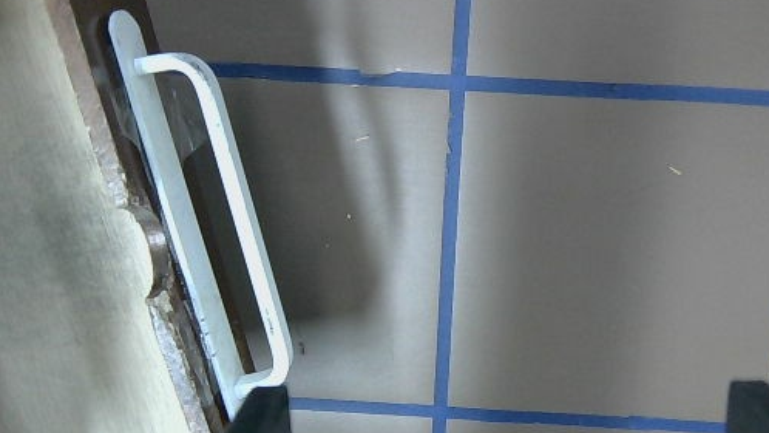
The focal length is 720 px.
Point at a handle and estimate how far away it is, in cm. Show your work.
Pixel: (139, 65)
Endpoints: (165, 216), (249, 191)
Span in pixels = √((249 - 165)² + (216 - 191)²) = 88 px
Actual span ≈ 3.7 cm
Depth = focal length · actual span / span in pixels = 720 · 3.7 / 88 = 30.3 cm
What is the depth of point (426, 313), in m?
0.51
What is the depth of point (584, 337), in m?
0.51
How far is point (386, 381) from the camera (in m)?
0.52
